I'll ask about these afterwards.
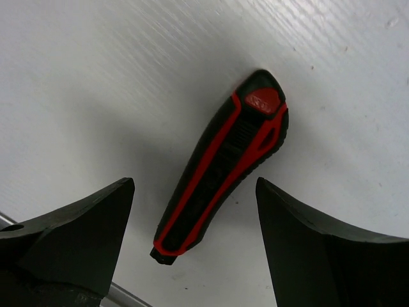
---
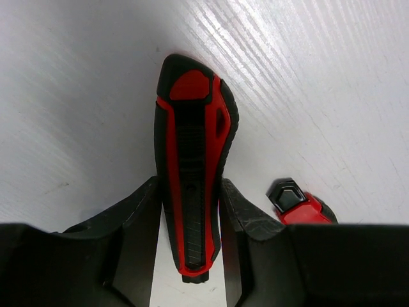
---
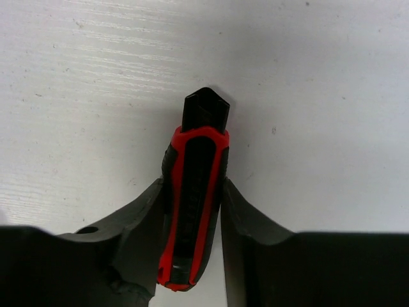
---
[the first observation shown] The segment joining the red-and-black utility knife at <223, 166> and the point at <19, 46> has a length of one hundred thirty-eight millimetres.
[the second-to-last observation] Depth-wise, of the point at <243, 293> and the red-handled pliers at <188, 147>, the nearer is the point at <243, 293>.
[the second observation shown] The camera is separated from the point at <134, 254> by eighty-three millimetres.
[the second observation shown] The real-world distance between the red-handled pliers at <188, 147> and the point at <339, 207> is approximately one hundred thirty millimetres.
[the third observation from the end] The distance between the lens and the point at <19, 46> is one hundred forty-five millimetres.
